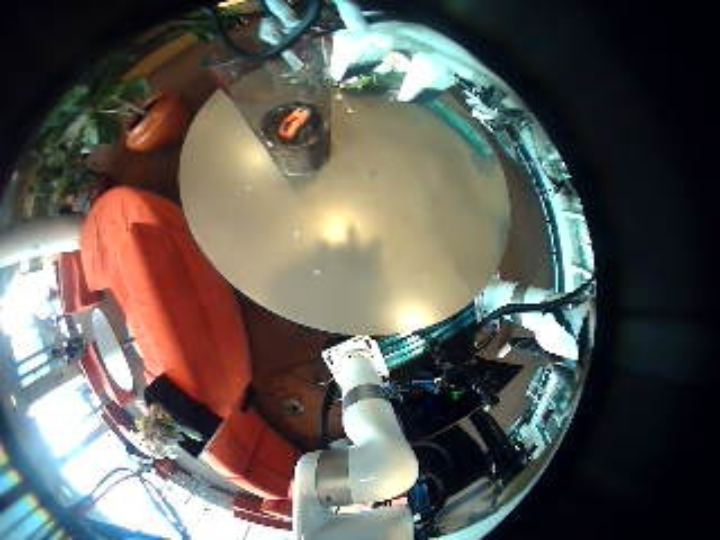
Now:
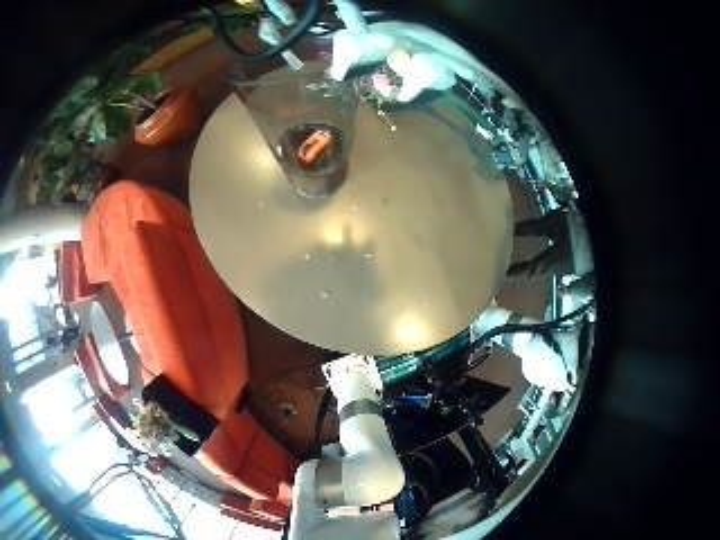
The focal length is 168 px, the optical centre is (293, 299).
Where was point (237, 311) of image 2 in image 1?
[237, 311]
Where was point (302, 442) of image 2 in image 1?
[310, 439]
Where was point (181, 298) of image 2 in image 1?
[178, 296]
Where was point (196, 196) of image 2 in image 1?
[187, 189]
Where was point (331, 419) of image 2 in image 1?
[337, 412]
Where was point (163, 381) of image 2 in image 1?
[163, 381]
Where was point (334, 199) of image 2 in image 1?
[320, 177]
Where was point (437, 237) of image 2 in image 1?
[430, 209]
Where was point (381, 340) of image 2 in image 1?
[382, 320]
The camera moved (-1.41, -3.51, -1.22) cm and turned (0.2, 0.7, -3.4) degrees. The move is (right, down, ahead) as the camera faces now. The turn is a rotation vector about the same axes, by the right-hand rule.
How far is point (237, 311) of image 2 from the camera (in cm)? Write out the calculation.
Same point in image 1: (237, 311)
Lens distortion: small
With the camera's turn undone = (237, 311) rotated by (-0.2, -0.7, 3.4) degrees = (234, 308)
Shift in x = 234 − 237 = -3 px, too small to triangulate
Depth ≈ 111.2 cm
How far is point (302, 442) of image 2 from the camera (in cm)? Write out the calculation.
Same point in image 1: (310, 439)
Lens distortion: too large to triangulate
Depth ≈ 133.6 cm
